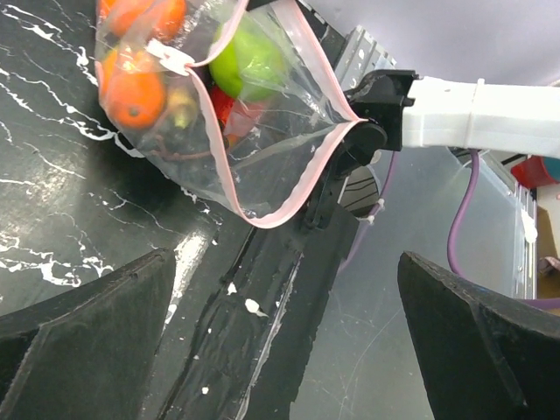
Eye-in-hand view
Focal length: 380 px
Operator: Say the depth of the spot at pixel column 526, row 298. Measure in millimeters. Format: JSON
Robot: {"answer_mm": 710}
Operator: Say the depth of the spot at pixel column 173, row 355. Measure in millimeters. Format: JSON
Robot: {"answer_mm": 339}
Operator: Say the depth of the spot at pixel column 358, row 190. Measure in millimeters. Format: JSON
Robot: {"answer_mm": 536}
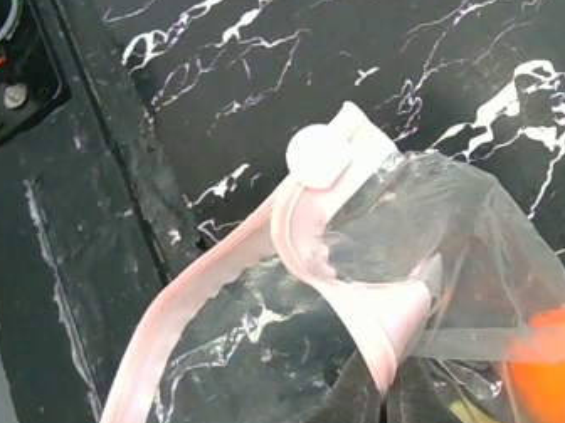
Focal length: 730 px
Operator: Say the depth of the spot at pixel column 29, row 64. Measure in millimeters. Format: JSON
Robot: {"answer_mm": 566}
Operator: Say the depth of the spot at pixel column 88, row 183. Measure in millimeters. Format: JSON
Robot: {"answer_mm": 503}
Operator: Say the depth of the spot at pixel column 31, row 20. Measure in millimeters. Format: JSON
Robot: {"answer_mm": 583}
